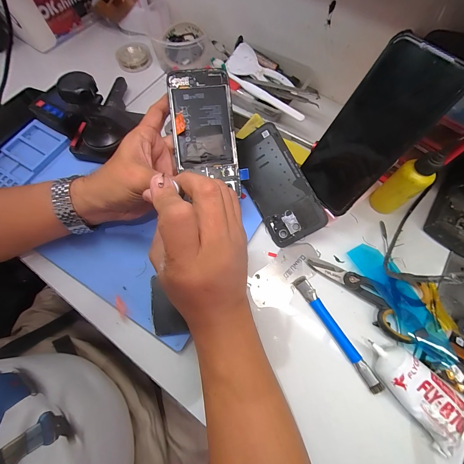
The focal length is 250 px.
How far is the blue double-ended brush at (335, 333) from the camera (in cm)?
28.0
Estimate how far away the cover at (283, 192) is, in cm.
32.3
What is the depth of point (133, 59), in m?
0.438
